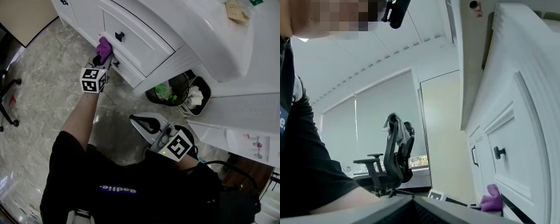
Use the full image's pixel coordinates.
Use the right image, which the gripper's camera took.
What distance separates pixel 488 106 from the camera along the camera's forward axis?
0.33m

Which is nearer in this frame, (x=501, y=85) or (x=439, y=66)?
(x=501, y=85)

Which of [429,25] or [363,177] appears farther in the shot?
[429,25]

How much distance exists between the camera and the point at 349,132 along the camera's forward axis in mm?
2991

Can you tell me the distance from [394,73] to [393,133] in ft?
6.52

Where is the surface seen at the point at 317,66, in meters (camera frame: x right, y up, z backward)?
(-2.458, 1.220, -2.399)

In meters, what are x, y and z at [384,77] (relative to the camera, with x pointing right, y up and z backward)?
(-0.868, 0.879, -2.945)

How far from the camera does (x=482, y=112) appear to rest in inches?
15.44

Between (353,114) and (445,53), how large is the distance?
2764mm

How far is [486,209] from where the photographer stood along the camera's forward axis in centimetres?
22.6

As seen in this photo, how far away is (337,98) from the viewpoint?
3.39m

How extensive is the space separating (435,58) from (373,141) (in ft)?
7.70

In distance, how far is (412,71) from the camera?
2.73 metres

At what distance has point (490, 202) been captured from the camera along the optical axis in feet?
0.74

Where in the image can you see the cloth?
[490, 198]

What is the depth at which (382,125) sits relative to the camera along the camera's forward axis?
2.71 metres

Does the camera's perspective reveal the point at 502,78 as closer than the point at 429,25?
Yes

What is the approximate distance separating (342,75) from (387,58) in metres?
1.33
